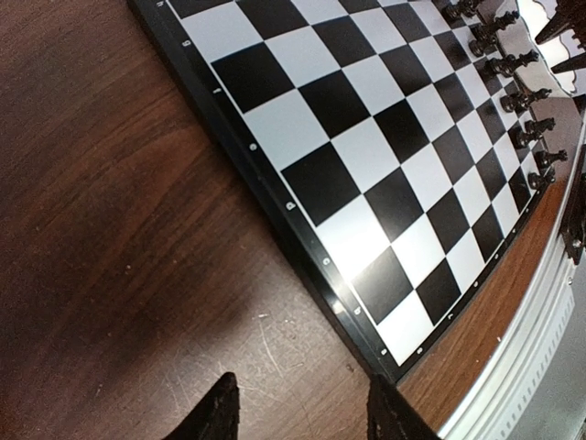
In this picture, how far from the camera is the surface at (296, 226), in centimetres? Estimated at 14.0 centimetres.
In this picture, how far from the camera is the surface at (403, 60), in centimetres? Estimated at 16.9 centimetres.
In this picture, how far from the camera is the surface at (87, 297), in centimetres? Estimated at 11.9 centimetres.
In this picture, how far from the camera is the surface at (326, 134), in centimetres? Estimated at 14.7 centimetres.
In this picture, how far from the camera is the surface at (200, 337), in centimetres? Estimated at 13.8 centimetres.
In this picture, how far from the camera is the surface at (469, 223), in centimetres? Estimated at 18.3 centimetres.
